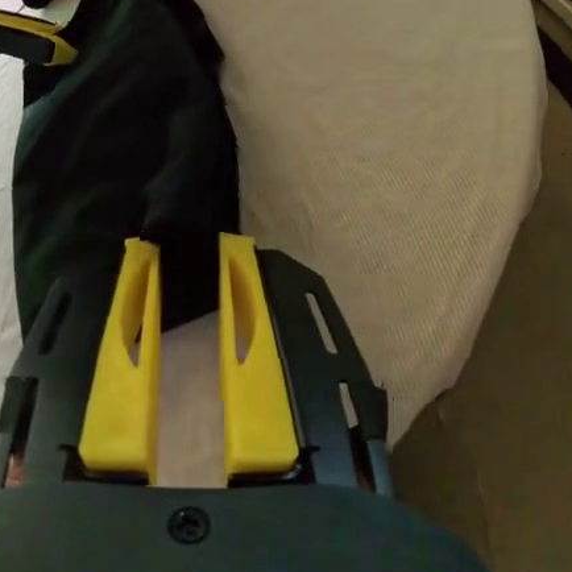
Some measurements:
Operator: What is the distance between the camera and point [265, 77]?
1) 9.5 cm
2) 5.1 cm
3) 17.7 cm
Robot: 3) 17.7 cm
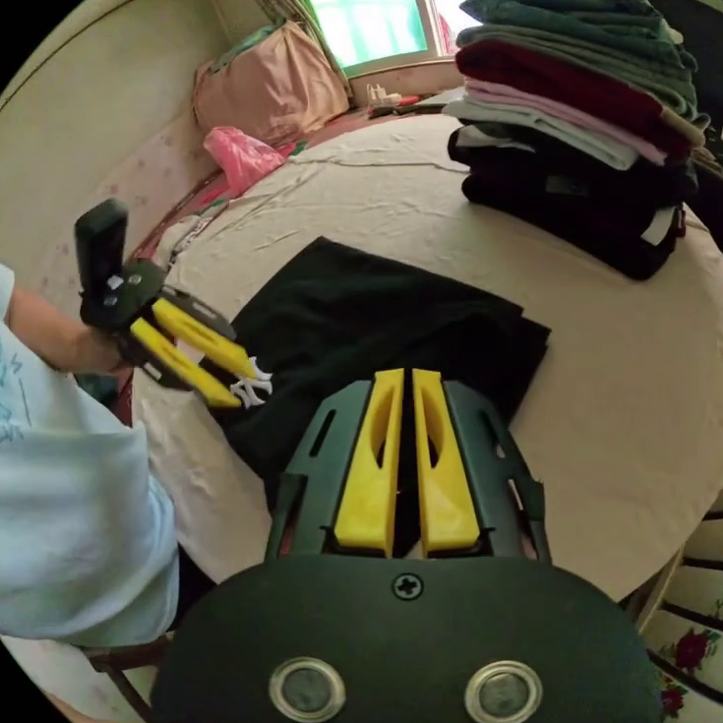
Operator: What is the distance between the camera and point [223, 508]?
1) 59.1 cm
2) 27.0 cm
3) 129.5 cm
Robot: 2) 27.0 cm
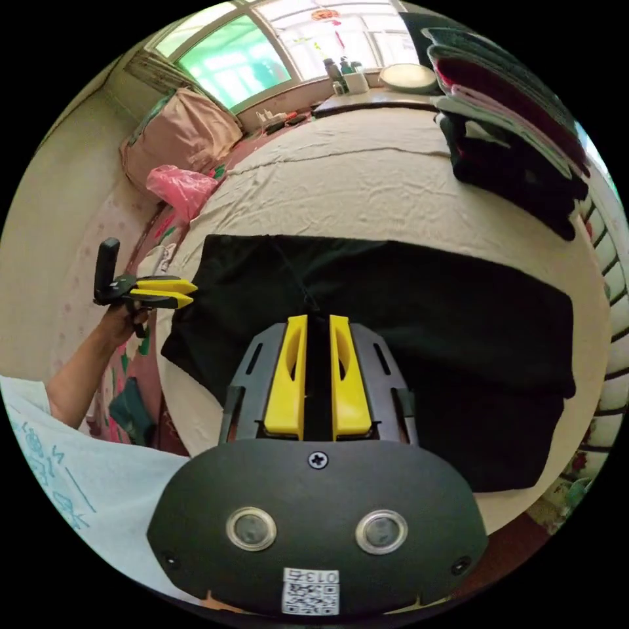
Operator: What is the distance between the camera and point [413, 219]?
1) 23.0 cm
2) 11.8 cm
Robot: 1) 23.0 cm
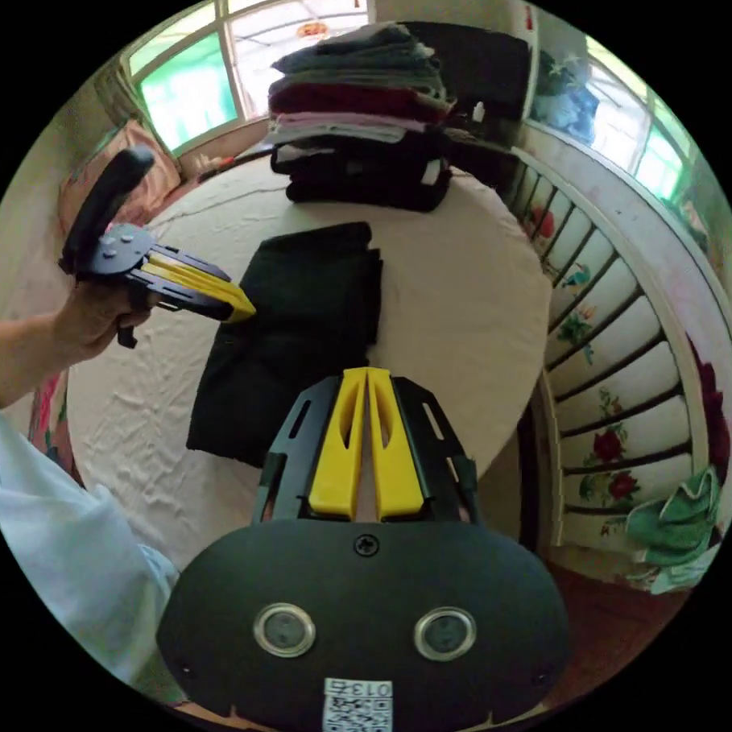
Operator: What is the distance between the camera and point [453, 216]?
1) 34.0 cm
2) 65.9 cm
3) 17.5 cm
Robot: 1) 34.0 cm
